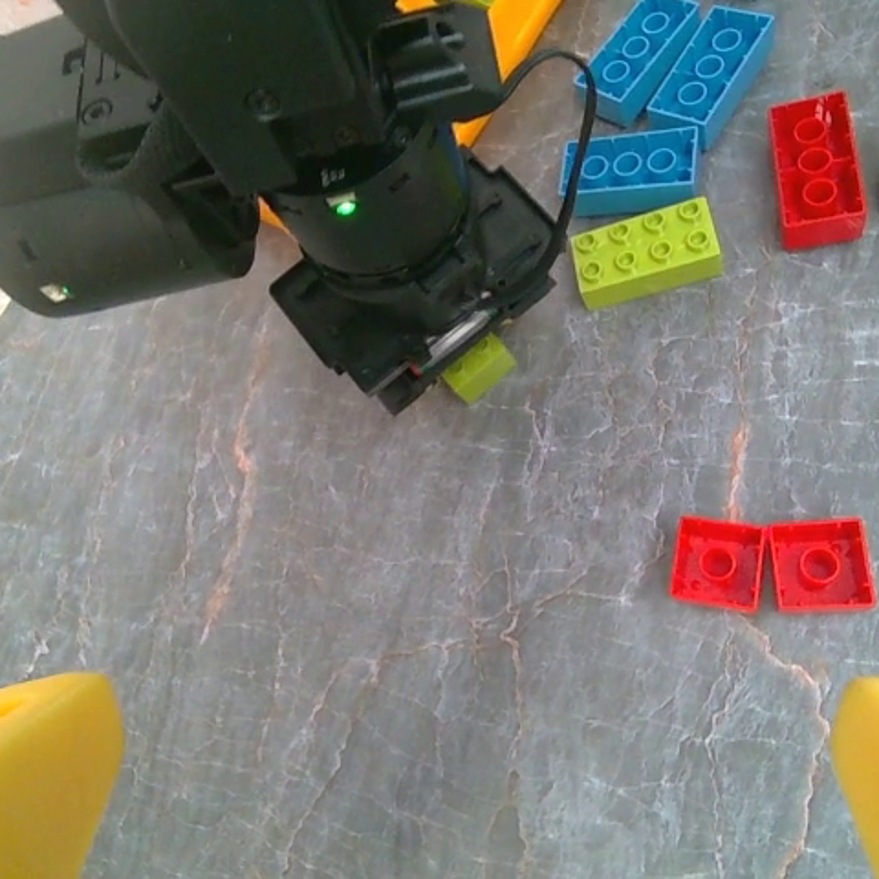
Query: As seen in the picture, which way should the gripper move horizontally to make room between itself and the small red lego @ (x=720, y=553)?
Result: left
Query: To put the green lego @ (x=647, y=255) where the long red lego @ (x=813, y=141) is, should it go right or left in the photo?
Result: right
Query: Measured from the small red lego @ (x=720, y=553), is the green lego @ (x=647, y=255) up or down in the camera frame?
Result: up
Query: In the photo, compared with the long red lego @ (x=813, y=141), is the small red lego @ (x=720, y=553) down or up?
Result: down
